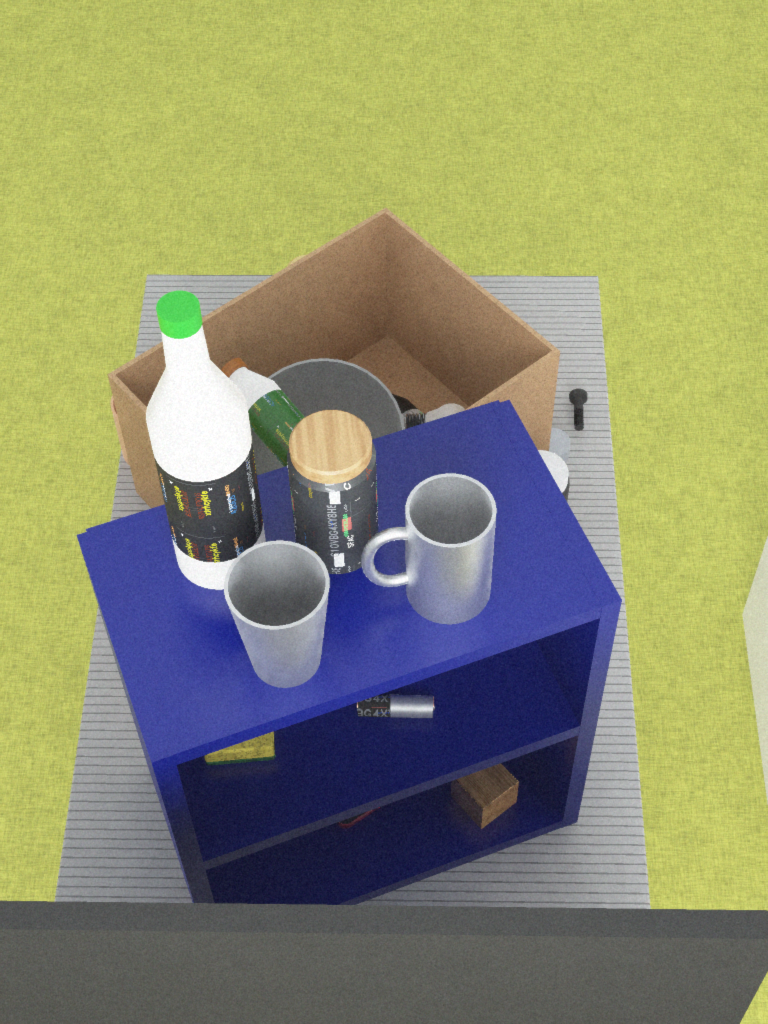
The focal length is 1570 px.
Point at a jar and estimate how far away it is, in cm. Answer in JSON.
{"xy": [333, 487], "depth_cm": 120.6}
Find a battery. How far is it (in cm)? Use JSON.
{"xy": [397, 706], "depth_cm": 144.7}
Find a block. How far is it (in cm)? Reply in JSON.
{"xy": [485, 793], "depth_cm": 159.0}
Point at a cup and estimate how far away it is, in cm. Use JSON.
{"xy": [279, 599], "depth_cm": 124.4}
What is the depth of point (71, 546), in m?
2.918
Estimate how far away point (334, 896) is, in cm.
158.0
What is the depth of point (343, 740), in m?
1.450
